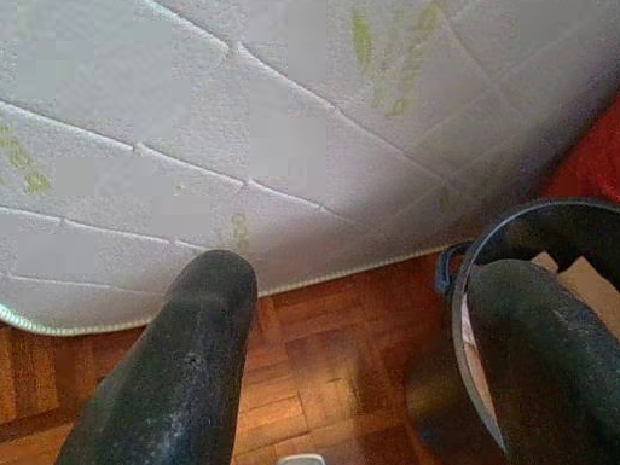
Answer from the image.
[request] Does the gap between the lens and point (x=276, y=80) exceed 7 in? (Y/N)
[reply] Y
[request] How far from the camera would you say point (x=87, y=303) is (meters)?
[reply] 0.555 m
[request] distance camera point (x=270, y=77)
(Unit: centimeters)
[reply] 31.6 cm
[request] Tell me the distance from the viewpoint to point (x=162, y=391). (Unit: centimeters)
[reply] 6.0 cm
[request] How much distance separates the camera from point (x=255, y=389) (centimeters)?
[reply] 61.4 cm
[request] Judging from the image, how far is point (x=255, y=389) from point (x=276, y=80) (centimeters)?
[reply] 42.1 cm
